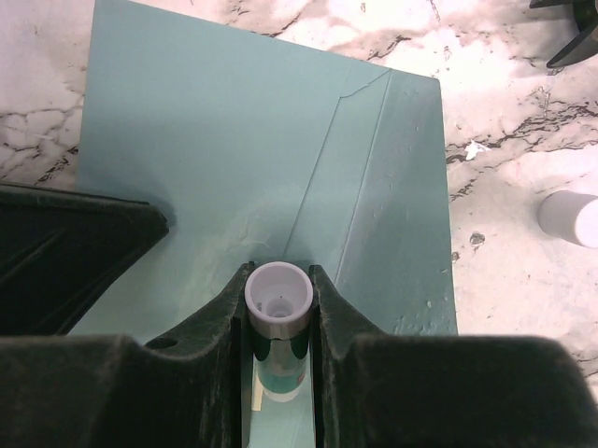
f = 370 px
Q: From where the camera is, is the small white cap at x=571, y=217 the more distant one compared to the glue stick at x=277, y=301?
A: Yes
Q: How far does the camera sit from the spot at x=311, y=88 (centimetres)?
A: 14.0 centimeters
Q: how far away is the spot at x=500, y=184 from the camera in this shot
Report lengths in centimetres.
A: 15.1 centimeters
